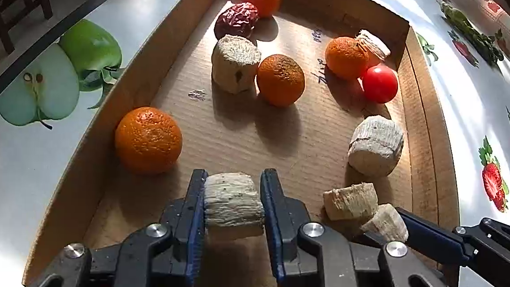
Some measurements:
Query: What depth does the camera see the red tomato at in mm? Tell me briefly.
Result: About 186 mm.
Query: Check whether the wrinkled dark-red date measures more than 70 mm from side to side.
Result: no
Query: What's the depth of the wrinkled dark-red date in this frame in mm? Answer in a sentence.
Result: The wrinkled dark-red date sits about 183 mm away.
